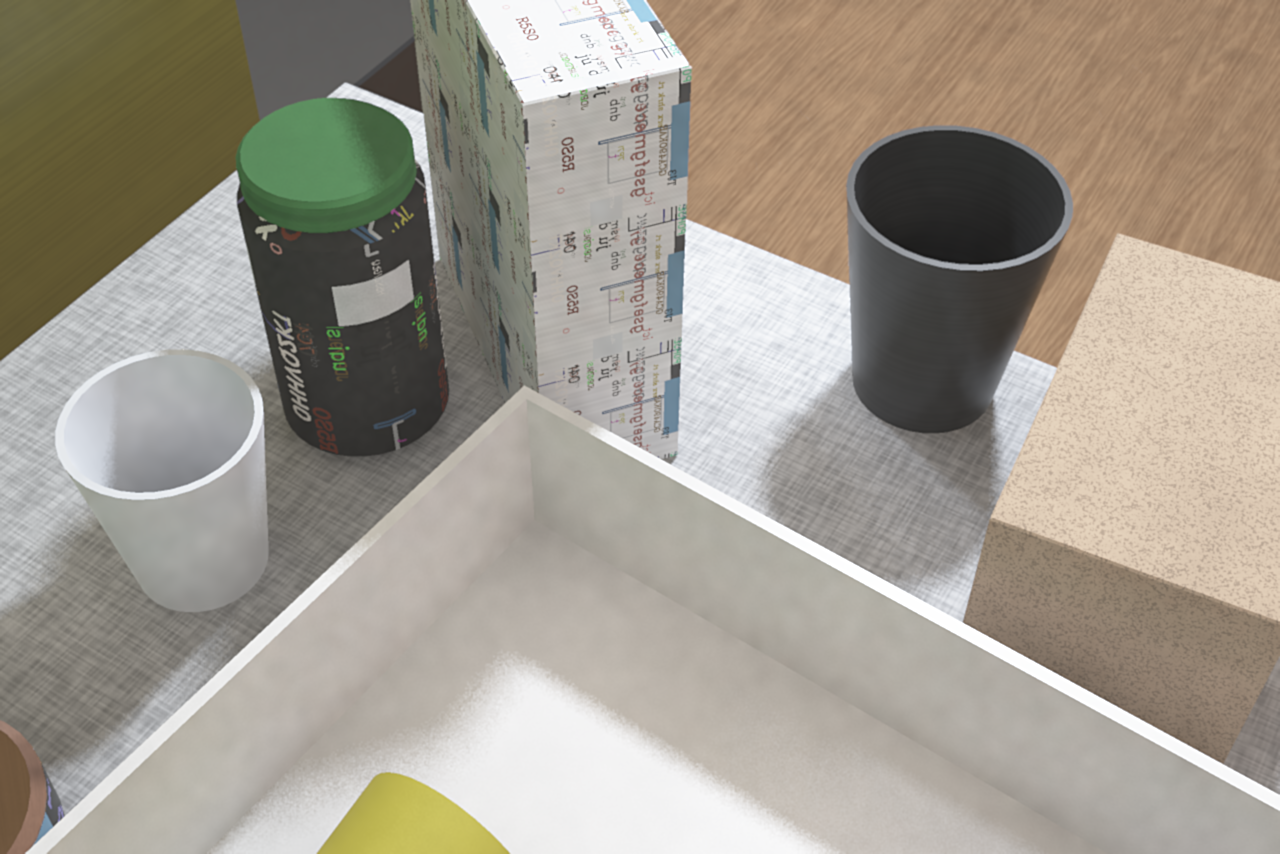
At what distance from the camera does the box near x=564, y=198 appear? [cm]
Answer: Approximately 56.6 cm.
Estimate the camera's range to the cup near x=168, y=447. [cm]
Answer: Maybe 64.1 cm.
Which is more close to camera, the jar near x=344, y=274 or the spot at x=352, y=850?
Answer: That would be the spot at x=352, y=850.
